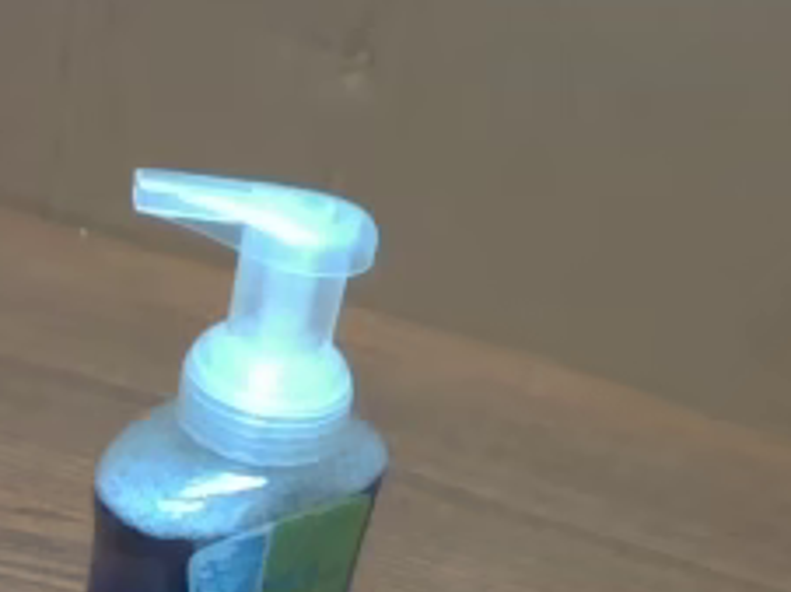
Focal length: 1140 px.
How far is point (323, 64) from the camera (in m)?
0.579
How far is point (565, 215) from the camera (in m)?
0.601
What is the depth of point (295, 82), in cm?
58.4
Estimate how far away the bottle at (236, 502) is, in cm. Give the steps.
Real size ≈ 7.0 cm
Opposite edges: (96, 483), (366, 520)
Apparent size = √((366 - 96)² + (520 - 483)²) = 273 px
Distance from the camera = focal length × real size / apparent size = 1140 × 7.0 / 273 = 29.2 cm
